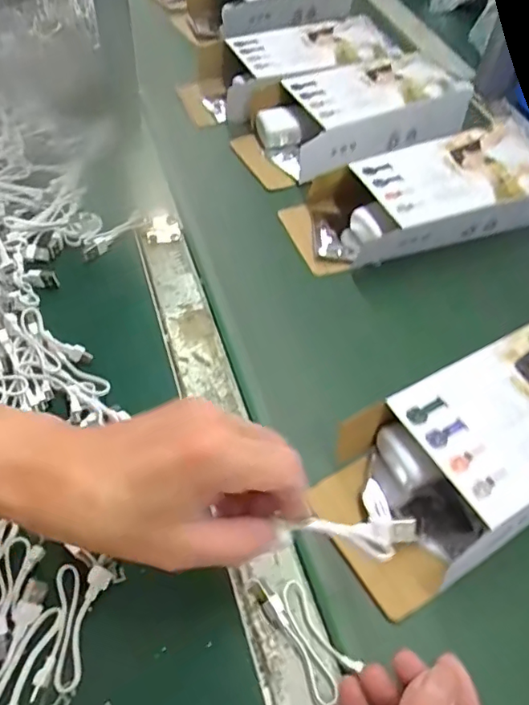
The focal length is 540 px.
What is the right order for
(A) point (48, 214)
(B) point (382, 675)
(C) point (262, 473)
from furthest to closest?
1. (A) point (48, 214)
2. (B) point (382, 675)
3. (C) point (262, 473)

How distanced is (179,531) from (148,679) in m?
0.120

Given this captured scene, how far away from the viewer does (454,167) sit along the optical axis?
0.507 m

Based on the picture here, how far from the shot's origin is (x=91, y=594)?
29.9cm

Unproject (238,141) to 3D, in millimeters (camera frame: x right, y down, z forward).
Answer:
(-28, -227, 582)

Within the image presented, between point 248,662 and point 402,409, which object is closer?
point 248,662

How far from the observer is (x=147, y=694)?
11.03 inches

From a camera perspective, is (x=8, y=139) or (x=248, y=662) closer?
(x=248, y=662)

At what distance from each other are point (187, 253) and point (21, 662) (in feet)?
1.096

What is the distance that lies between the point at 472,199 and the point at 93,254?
33.7 cm

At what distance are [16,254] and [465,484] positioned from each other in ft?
1.256

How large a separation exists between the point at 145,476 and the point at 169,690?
0.478 ft

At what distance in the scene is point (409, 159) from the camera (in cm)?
51.4

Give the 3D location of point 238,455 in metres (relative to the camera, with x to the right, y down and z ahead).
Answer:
(-0.011, 0.043, 0.223)

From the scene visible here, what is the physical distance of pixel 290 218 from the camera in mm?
529

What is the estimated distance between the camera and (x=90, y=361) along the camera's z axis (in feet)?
1.296

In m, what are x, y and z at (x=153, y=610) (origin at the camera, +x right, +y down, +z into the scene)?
(-0.064, 0.149, 0.306)

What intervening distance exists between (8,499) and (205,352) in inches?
8.79

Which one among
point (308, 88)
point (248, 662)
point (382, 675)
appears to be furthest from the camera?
point (308, 88)

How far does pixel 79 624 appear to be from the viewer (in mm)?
292

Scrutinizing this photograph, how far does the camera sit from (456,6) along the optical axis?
2.831 feet

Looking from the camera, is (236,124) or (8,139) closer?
(8,139)

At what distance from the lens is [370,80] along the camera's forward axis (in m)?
0.587
